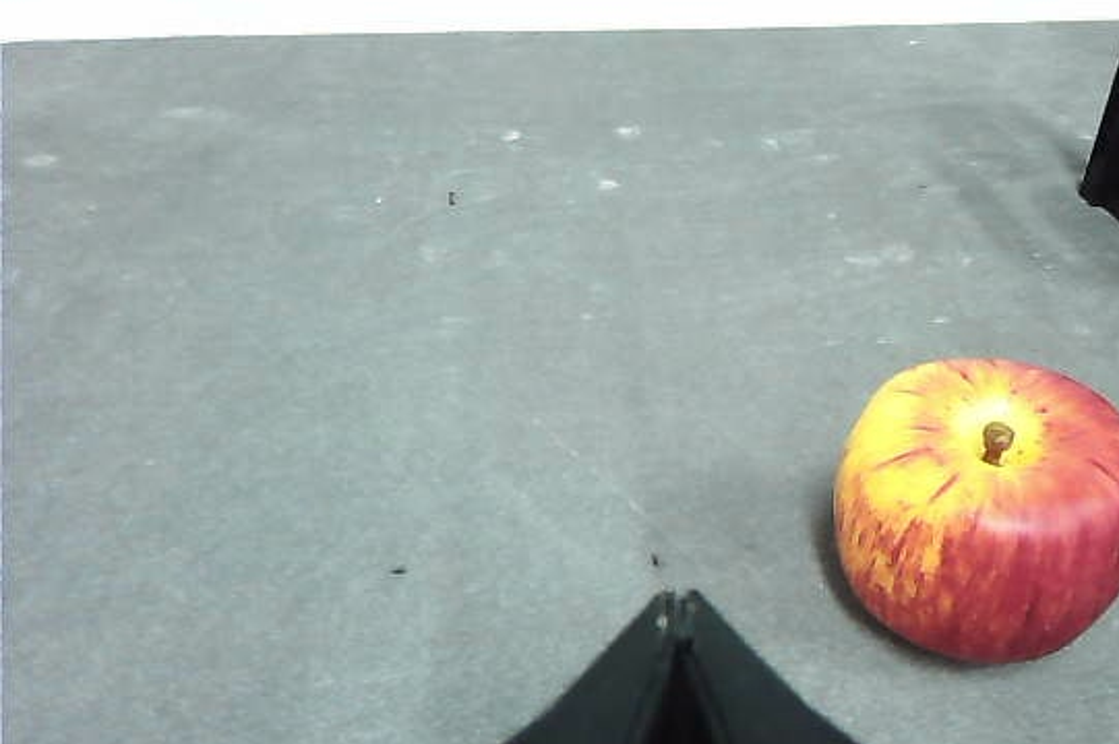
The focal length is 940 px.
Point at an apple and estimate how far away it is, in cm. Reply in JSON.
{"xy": [995, 492], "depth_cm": 20.7}
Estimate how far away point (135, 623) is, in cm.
25.1
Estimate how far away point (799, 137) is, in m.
0.53
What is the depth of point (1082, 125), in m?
0.55
